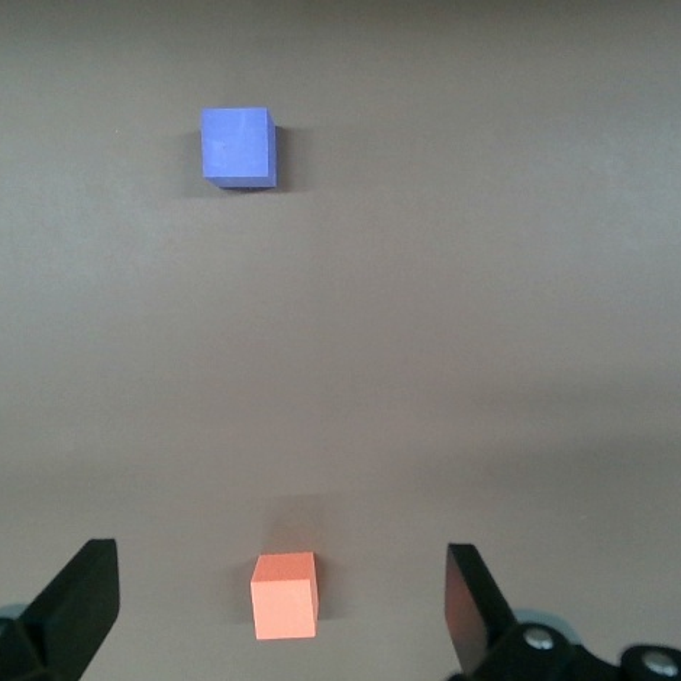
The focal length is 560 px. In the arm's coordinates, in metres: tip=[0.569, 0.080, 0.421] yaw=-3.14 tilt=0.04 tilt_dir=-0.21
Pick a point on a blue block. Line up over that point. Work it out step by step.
Blue block: pixel (238, 136)
Where the gripper would land: (327, 363)
Offset right in the picture ≈ -0.076 m
Offset up in the picture ≈ 0.214 m
Picture right, in the arm's axes = (cos(yaw), sin(yaw)) = (cos(-3.14), sin(-3.14)) = (-1.000, -0.002)
Picture up, in the arm's axes = (-sin(yaw), cos(yaw)) = (0.002, -1.000)
Move = offset right × picture right + offset up × picture up = -0.076 × (-1.000, -0.002) + 0.214 × (0.002, -1.000) = (0.076, -0.214) m
Goal = tip + move = (0.569, 0.080) + (0.076, -0.214) = (0.645, -0.134) m
Distance to move = √(0.076² + (-0.214)²) = 0.227 m
Lined up before moving (within 0.02 m)? 0.227 ≥ 0.02, so no
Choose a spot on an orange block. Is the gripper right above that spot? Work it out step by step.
Orange block: pixel (283, 586)
Where the gripper would land: (327, 363)
Offset right in the picture ≈ -0.046 m
Offset up in the picture ≈ -0.220 m
Picture right, in the arm's axes = (cos(yaw), sin(yaw)) = (cos(-3.14), sin(-3.14)) = (-1.000, -0.002)
Picture up, in the arm's axes = (-sin(yaw), cos(yaw)) = (0.002, -1.000)
Move = offset right × picture right + offset up × picture up = -0.046 × (-1.000, -0.002) + (-0.220) × (0.002, -1.000) = (0.046, 0.220) m
Goal = tip + move = (0.569, 0.080) + (0.046, 0.220) = (0.615, 0.300) m
Distance to move = √(0.046² + 0.220²) = 0.225 m
Lined up (within 0.02 m)? 0.225 ≥ 0.02, so no
